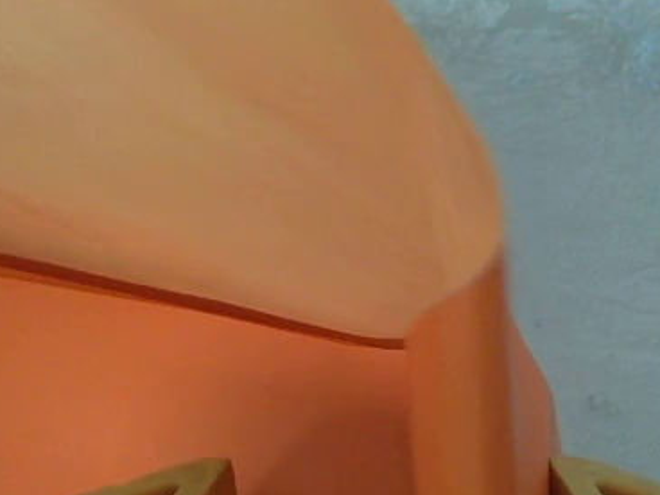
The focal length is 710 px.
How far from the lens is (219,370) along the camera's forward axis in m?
0.111

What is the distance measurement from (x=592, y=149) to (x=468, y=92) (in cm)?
6.3

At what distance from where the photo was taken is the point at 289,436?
0.102m

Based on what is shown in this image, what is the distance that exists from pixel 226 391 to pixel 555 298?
172mm

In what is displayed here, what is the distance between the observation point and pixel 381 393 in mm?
101

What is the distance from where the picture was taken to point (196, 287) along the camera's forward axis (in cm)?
11.4

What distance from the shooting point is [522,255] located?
263mm

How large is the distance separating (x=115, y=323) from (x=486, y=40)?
24.9 cm

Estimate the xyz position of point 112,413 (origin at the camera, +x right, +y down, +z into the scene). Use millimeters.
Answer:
(-34, 26, 114)

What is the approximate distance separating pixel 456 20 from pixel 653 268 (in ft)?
0.510

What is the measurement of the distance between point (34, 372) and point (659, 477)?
0.183 metres

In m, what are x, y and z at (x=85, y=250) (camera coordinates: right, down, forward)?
(-0.039, 0.000, 0.117)

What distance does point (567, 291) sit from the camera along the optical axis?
9.87 inches

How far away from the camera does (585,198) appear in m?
0.265

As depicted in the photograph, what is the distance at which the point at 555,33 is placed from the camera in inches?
12.11

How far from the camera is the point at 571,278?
25.2cm

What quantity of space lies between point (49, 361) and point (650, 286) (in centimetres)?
19.9

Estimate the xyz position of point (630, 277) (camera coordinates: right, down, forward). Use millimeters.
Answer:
(107, 11, 245)
